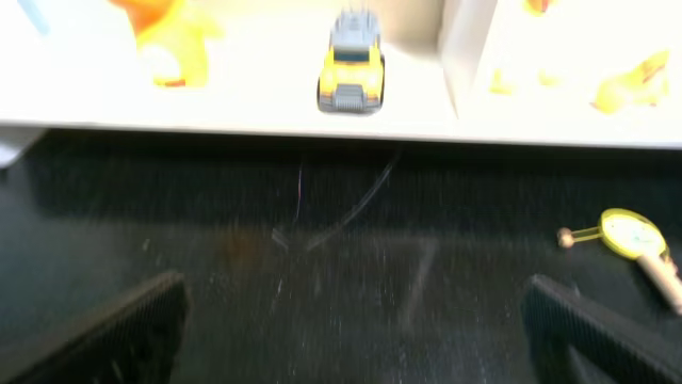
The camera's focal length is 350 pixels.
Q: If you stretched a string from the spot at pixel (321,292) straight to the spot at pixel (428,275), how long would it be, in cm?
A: It's about 10.1 centimetres.
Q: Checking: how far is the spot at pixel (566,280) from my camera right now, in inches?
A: I'd estimate 12.4 inches.
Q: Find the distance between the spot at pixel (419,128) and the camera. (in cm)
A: It's about 32.4 centimetres away.
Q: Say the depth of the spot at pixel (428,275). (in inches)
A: Close to 12.6 inches.
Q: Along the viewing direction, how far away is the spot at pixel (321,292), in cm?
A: I'd estimate 30.7 centimetres.
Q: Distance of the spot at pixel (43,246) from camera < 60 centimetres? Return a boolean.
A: true
